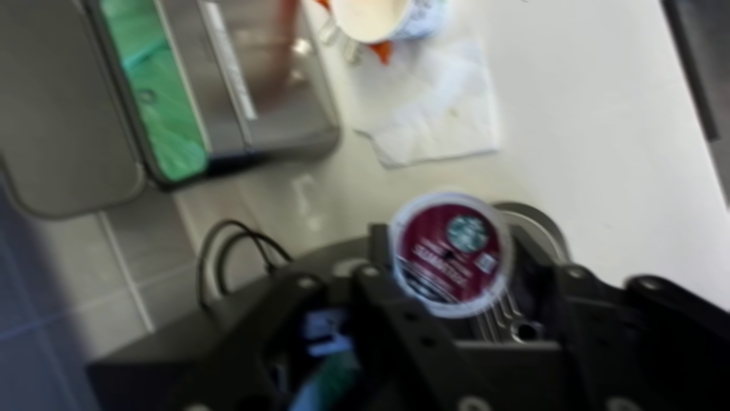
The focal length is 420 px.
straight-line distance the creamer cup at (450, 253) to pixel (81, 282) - 23.3 in.
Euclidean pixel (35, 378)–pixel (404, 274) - 21.2 in.
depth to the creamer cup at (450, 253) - 6.0 in.
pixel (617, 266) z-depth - 16.6 in.
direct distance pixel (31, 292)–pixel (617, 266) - 26.4 in.
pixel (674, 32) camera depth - 14.1 in.
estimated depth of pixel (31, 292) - 20.2 in.
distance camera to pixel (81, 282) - 22.2 in.
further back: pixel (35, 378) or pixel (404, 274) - Pixel (35, 378).
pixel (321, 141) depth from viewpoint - 20.5 in.
